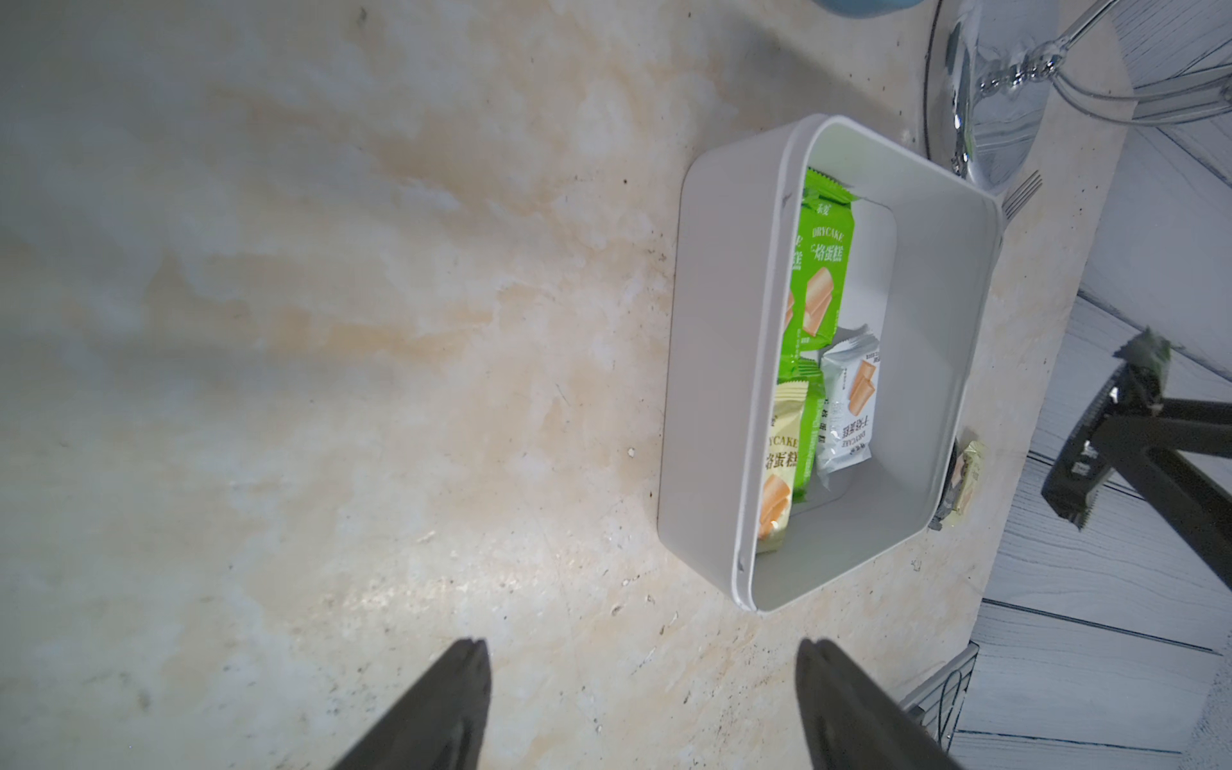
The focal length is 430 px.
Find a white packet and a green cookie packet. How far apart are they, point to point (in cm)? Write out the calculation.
White packet: pixel (853, 359), depth: about 25.2 cm
Green cookie packet: pixel (828, 226), depth: about 20.4 cm
Difference in the image plane: about 6.6 cm
Depth difference = 25.2 - 20.4 = 4.8 cm
Total distance = sqrt(difference in the image plane^2 + depth difference^2) = sqrt(6.6^2 + 4.8^2) = 8.2 cm
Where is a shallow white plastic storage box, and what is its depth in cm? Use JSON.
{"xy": [926, 242], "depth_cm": 25.1}
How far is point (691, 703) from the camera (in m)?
0.27
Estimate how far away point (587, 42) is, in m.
0.15
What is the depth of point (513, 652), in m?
0.18
